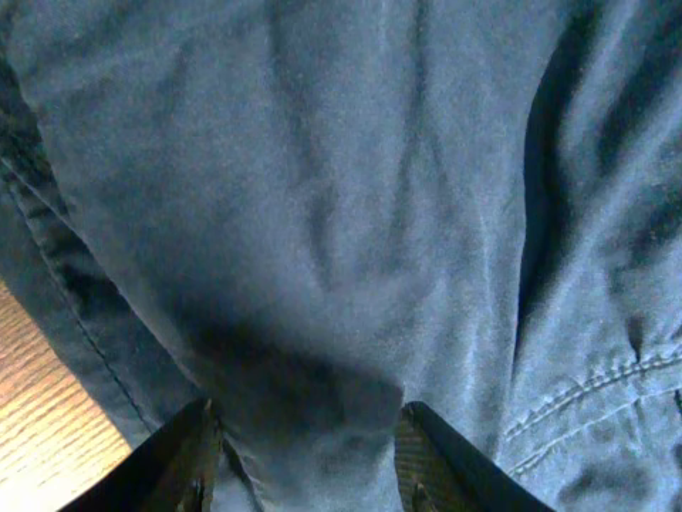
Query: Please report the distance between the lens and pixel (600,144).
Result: Roughly 0.108 m.
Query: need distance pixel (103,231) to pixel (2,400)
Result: Roughly 0.054 m.
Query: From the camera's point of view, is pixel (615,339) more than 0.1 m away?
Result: Yes.
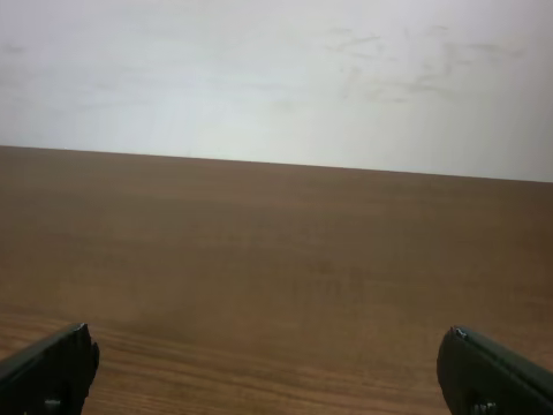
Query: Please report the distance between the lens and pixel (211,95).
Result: Roughly 0.599 m.
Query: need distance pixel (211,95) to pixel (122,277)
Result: Roughly 0.341 m.
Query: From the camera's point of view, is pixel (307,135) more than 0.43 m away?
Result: Yes.
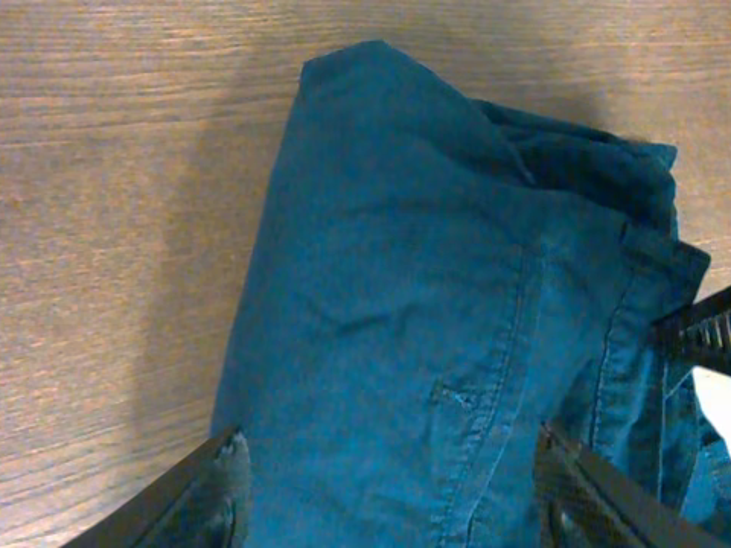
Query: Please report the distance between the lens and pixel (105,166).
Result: Roughly 0.240 m.
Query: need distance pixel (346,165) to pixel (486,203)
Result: Roughly 0.073 m.
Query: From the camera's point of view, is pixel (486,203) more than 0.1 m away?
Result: Yes.
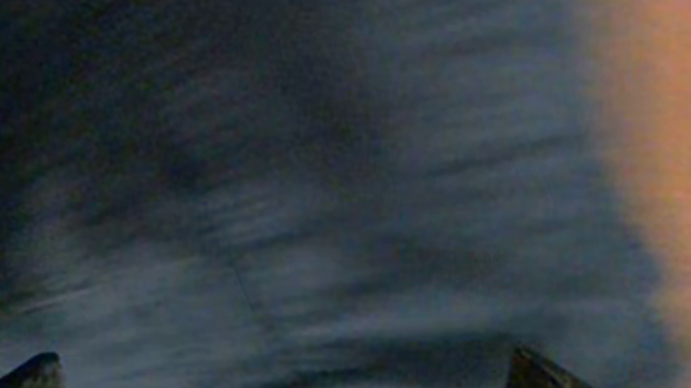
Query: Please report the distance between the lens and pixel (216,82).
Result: Roughly 0.234 m.
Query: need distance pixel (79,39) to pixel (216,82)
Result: Roughly 0.058 m.
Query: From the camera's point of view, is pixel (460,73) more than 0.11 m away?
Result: Yes.
